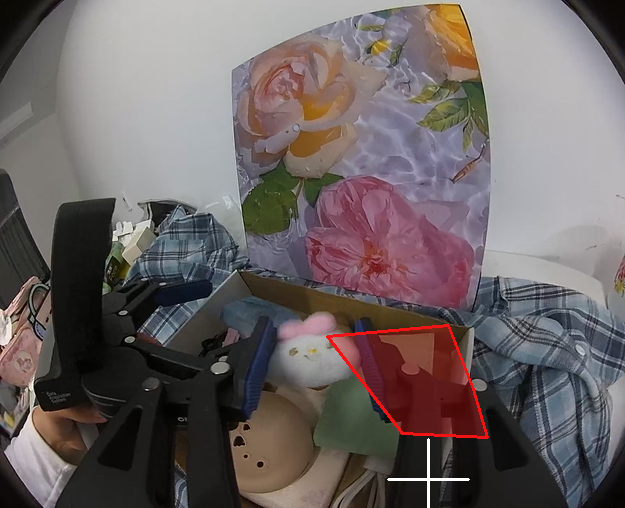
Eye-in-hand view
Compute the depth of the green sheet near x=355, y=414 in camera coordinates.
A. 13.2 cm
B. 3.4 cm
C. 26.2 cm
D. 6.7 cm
A. 13.2 cm
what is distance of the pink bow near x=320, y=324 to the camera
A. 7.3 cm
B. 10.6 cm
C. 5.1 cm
B. 10.6 cm
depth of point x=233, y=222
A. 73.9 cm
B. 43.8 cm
B. 43.8 cm
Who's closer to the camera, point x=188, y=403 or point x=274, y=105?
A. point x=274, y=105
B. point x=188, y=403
B. point x=188, y=403
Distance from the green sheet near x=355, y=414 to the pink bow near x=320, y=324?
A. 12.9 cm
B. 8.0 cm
B. 8.0 cm
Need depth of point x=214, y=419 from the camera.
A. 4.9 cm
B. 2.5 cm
A. 4.9 cm
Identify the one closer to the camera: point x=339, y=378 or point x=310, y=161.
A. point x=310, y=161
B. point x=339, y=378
B. point x=339, y=378
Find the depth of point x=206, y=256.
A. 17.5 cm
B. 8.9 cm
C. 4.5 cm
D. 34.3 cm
D. 34.3 cm
